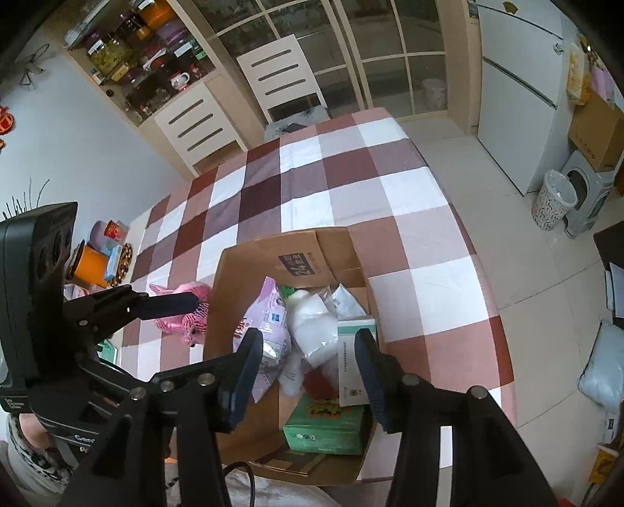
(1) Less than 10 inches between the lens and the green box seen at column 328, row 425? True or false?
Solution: true
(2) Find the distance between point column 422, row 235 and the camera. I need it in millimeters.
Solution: approximately 353 millimeters
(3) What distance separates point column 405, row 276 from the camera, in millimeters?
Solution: approximately 338 millimeters
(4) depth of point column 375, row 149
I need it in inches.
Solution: approximately 18.2 inches
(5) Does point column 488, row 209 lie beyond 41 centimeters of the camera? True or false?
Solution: true
